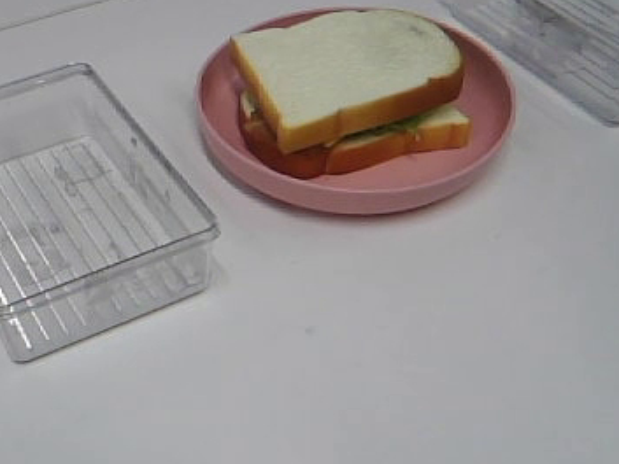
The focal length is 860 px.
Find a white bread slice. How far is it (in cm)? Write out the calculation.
Position in the image: (330, 76)
Endpoints: (254, 95), (457, 47)
Apparent size = √((457 - 254)² + (95 - 47)²) = 209 px
Physical size ≈ 13.7 cm
Distance = focal length · physical size / apparent size = 860 · 13.7 / 209 = 56.4 cm
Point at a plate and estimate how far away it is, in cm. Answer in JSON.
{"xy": [409, 181], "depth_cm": 55.1}
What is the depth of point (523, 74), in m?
0.635
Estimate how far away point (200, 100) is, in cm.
58.2
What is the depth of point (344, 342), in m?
0.472
